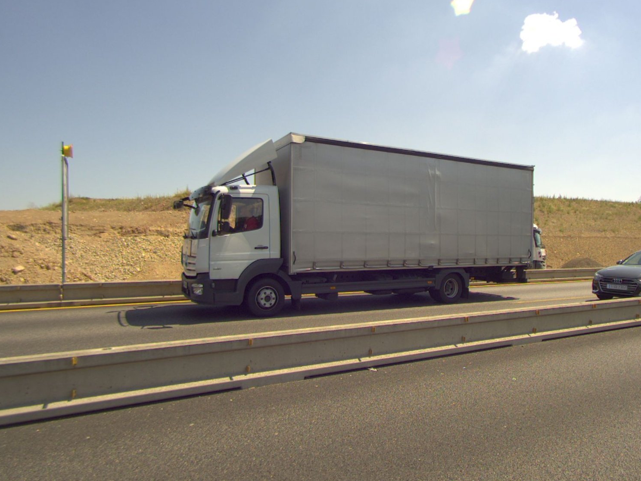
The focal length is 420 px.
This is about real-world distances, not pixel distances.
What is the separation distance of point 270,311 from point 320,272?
4.33ft

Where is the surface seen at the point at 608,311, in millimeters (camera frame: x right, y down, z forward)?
(5243, 1241, 7325)

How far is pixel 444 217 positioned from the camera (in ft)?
33.6

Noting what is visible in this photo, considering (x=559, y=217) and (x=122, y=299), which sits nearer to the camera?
(x=122, y=299)

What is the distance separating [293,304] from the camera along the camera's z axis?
28.8 ft

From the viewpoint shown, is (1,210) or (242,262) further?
(1,210)

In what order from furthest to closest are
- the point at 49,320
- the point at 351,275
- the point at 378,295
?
the point at 378,295, the point at 351,275, the point at 49,320

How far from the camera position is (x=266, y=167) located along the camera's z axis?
865 cm

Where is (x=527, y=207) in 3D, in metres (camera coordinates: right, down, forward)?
(5.85, -0.90, 11.57)

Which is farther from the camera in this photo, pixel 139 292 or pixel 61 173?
pixel 61 173

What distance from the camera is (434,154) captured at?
10.1m

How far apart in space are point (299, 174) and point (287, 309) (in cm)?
288

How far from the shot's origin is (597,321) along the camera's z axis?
7.06 metres

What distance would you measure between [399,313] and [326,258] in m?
1.90

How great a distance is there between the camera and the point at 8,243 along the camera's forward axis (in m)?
15.0

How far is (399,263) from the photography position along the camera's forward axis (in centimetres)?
972

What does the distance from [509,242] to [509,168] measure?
1962 mm

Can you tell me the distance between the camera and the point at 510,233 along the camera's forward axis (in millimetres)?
11275

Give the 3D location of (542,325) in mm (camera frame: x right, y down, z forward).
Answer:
(3548, 1293, 6507)

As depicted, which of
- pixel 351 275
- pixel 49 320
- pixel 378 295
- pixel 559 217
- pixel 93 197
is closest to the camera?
pixel 49 320

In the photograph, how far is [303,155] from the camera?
28.7 ft

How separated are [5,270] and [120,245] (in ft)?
70.2

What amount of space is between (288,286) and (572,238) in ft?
208
